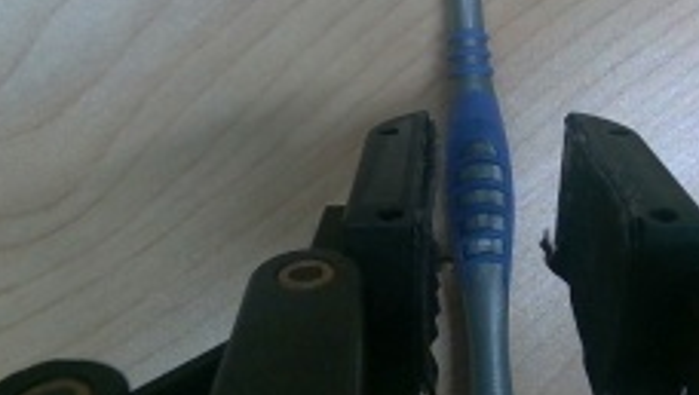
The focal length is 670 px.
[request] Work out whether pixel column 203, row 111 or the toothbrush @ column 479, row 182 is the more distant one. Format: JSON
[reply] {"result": "pixel column 203, row 111"}
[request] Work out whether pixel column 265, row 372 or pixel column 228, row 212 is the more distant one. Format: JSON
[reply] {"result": "pixel column 228, row 212"}
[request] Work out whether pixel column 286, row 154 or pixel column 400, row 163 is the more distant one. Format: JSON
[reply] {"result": "pixel column 286, row 154"}
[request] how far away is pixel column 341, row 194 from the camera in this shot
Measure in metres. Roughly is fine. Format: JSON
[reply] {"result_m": 0.14}
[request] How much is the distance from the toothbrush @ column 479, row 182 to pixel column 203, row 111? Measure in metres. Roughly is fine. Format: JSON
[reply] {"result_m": 0.06}
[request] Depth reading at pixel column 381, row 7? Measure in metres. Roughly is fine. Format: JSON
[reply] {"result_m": 0.13}
